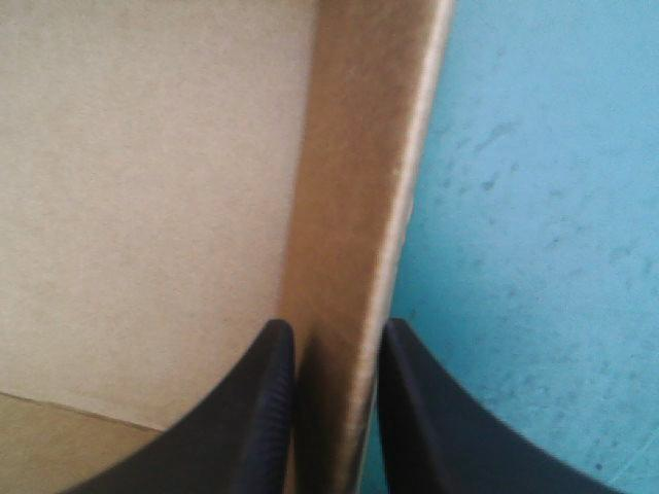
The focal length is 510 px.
Which of the spot at (465, 458) and the spot at (229, 142) is the camera farther from?
the spot at (229, 142)
Roughly how far is the spot at (108, 221) from the spot at (571, 44) in the actual scene (cm)? A rough figure will do.
about 19 cm
Give me the range from the camera to the spot at (347, 460). (Unit: cm) A rough figure will do.
about 11 cm
What distance separates the spot at (561, 22) from the camera (cm)? A rough figure will do.
about 18 cm
Estimate depth: the spot at (108, 221). (Unit: cm) A rough figure will do.
about 20 cm
If I drew a straight line from the spot at (465, 458) to the spot at (310, 41), how long would it be (cm)? A rough figure will do.
about 16 cm
Estimate how far from the lens the spot at (310, 41) is. (Unit: cm) A rough figure will do.
about 19 cm
